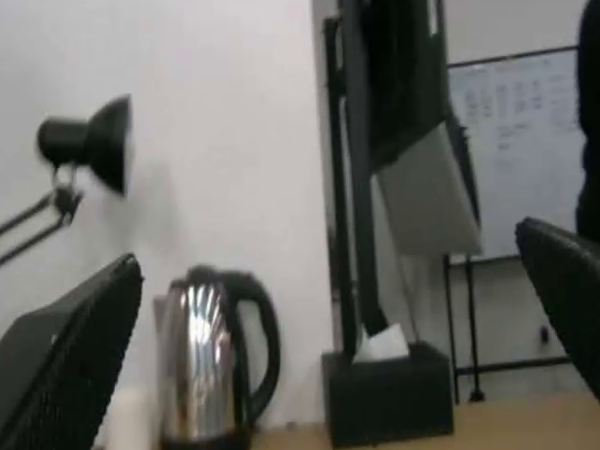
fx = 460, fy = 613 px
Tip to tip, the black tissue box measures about 21 cm.
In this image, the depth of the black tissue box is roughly 73 cm.
